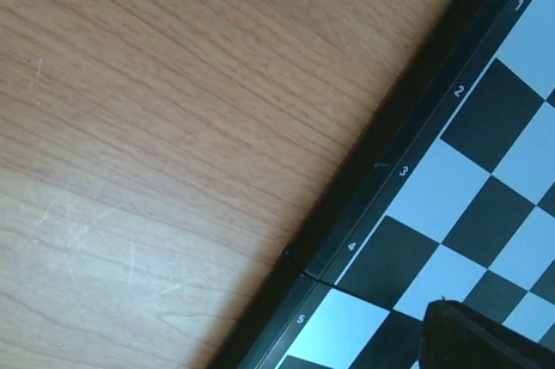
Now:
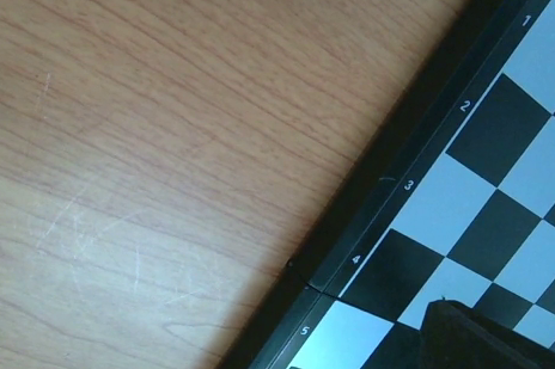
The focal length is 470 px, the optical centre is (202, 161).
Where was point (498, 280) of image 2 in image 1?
[492, 267]
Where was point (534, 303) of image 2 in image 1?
[528, 291]
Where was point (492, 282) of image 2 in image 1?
[487, 269]
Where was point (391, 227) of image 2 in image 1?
[387, 214]
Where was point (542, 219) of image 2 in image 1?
[536, 205]
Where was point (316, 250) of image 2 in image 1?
[311, 237]
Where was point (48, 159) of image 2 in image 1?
[41, 146]
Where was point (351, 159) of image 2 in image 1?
[345, 146]
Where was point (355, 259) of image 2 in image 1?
[351, 246]
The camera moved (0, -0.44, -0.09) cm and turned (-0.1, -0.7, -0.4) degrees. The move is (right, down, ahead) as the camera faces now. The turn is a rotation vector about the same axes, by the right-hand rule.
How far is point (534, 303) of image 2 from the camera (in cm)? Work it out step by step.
Same point in image 1: (528, 291)
Lens distortion: small
Corrected for the turn = (528, 291) rotated by (0.1, 0.7, 0.4) degrees = (535, 294)
Shift in y = 294 - 303 = -9 px, too small to triangulate
Depth ≈ 20.3 cm
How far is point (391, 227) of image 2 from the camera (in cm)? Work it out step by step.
Same point in image 1: (387, 214)
Lens distortion: small
Corrected for the turn = (387, 214) rotated by (0.1, 0.7, 0.4) degrees = (393, 215)
Shift in y = 215 - 227 = -12 px
Pixels from centre = 215 - 161 = 54 px
Depth = (focal length · move down - pixels from centre · move ahead) / shift = (470 · (-0.44) - 54 · (-0.09)) / (-12) = (-206.8 - (-4.86)) / (-12) = -201.94 / (-12) = 16.8 cm
